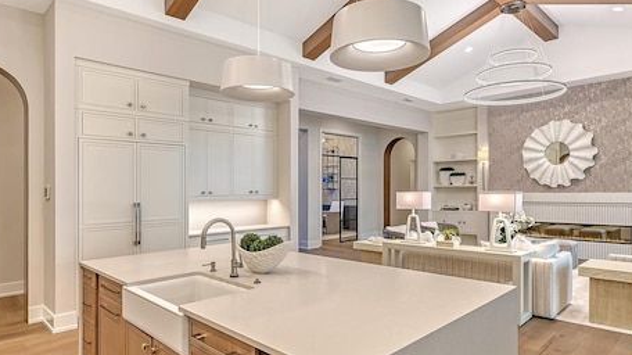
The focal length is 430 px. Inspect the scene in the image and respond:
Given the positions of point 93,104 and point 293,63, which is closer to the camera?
point 93,104

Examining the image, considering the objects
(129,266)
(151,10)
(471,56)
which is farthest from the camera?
(471,56)

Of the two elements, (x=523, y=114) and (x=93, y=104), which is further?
(x=523, y=114)

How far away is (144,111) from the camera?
4.60m

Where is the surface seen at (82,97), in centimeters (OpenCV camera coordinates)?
(-220, -75, 420)

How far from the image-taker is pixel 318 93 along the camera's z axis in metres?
6.93

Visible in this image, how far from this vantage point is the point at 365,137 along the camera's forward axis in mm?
10452

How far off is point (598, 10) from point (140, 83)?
628 cm

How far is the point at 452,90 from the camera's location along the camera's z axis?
863cm

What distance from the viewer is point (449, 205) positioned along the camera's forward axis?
952cm

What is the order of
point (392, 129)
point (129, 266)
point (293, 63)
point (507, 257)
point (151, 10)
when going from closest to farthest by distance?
point (129, 266) → point (507, 257) → point (151, 10) → point (293, 63) → point (392, 129)

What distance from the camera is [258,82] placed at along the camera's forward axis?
104 inches

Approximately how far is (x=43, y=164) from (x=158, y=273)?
2639 mm

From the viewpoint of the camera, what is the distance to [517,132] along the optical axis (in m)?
8.10

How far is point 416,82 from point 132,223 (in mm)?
5703

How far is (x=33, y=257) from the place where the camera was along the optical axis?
435 centimetres

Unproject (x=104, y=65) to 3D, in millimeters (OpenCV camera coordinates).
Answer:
(-2060, -1091, 4344)

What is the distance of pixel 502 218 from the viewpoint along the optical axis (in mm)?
4239

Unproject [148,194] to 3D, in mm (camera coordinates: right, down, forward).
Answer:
(-1755, 186, 4644)

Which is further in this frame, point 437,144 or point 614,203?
point 437,144

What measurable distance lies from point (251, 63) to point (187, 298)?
144cm

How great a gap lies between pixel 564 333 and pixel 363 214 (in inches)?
270

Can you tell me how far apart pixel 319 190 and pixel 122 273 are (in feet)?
21.3
